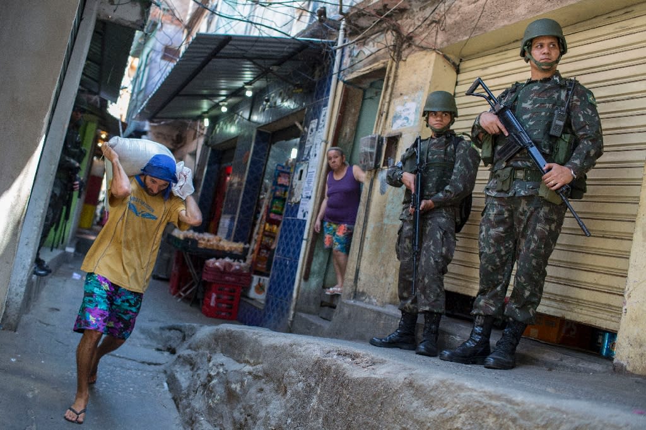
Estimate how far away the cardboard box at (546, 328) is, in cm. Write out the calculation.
Endpoints: (525, 329), (561, 337)
Real size ≈ 29.4 cm
Size in the image = √((561 − 525)² + (337 − 329)²) = 37 px
Focal length ≈ 550 px
Depth = focal length × real size / size in the image = 550 × 29.4 / 37 = 437.0 cm
